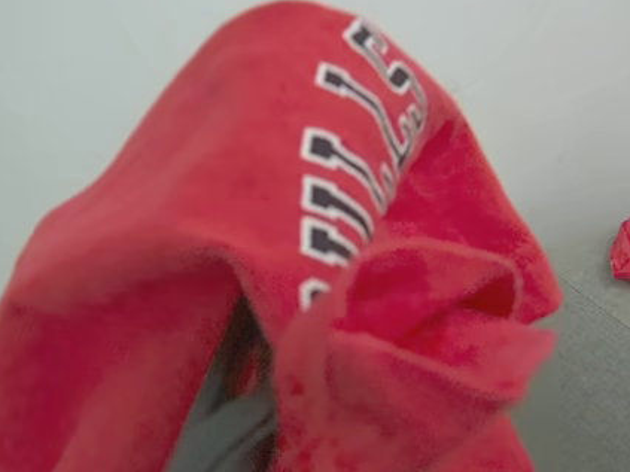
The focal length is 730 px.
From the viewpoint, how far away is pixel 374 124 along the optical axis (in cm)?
10.9

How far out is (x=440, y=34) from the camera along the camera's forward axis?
2.090ft

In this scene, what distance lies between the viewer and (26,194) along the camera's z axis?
528 millimetres

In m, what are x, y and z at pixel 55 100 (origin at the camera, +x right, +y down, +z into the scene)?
(-0.183, -0.096, 0.506)

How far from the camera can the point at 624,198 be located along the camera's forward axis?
87.2 cm

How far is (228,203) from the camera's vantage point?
0.298 ft

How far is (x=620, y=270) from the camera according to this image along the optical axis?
1.937ft

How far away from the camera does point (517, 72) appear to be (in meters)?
0.699

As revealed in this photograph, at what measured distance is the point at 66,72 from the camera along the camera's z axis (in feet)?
1.642

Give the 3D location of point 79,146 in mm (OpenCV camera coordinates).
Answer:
(-174, -66, 530)

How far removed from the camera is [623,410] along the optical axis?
54.0cm

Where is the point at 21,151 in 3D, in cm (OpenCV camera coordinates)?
(-21.0, -6.1, 51.2)
